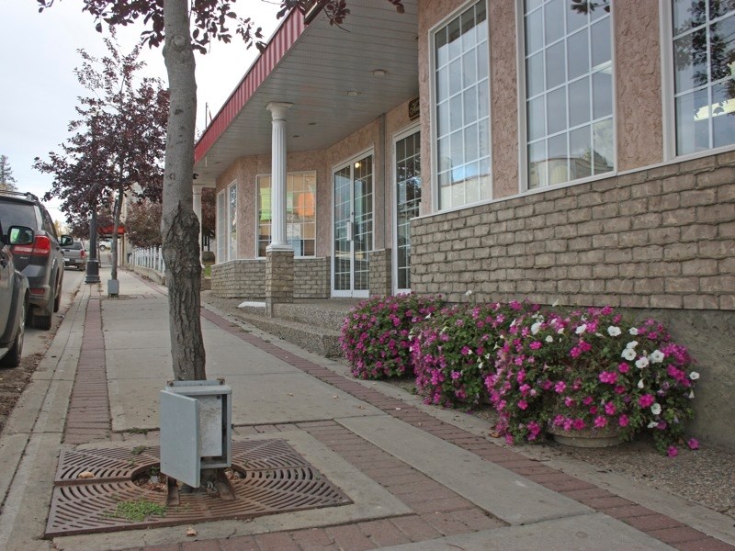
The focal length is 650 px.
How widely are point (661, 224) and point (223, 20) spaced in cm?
352

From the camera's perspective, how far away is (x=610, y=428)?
4.20 m

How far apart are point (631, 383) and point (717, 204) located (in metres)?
1.23

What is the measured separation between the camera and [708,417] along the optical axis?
4.13m

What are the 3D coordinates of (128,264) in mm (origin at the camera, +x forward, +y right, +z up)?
(41562, -15325, 677)

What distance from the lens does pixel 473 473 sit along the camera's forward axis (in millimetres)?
3877

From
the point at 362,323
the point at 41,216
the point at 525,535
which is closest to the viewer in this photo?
the point at 525,535

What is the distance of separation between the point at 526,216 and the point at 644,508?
9.62 feet

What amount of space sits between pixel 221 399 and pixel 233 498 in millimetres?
529

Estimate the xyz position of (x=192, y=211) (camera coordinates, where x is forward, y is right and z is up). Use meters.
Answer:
(3.57, -0.96, 0.35)

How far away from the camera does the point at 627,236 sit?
4.65 meters

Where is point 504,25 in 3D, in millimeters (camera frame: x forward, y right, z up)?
(6105, 1292, 2355)

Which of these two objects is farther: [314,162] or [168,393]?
[314,162]

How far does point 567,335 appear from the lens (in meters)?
4.38

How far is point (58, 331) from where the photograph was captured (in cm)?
979

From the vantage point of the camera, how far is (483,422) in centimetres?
517

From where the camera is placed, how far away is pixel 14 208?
29.6 ft

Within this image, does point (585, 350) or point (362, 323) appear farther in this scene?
point (362, 323)

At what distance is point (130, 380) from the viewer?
6.33 metres

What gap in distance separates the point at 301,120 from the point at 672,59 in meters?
8.67

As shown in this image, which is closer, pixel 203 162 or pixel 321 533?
pixel 321 533

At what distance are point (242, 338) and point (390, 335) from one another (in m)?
3.55

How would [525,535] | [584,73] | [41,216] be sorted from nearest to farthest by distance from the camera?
[525,535] < [584,73] < [41,216]
